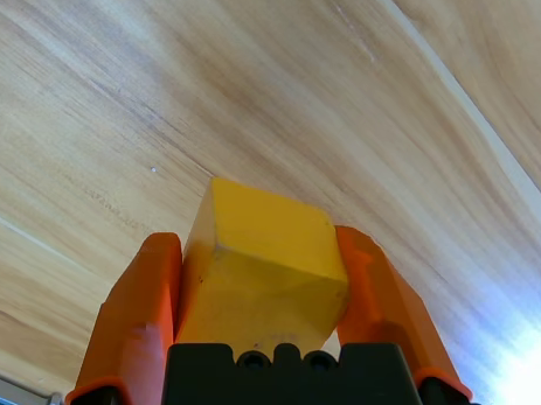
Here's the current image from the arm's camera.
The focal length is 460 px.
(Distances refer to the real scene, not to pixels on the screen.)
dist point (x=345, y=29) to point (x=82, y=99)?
Roughly 0.131 m.
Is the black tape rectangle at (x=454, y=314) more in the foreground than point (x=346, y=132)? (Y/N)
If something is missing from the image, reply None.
None
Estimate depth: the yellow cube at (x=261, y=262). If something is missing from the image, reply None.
0.115 m, roughly.
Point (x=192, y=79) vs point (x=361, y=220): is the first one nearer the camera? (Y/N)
Y
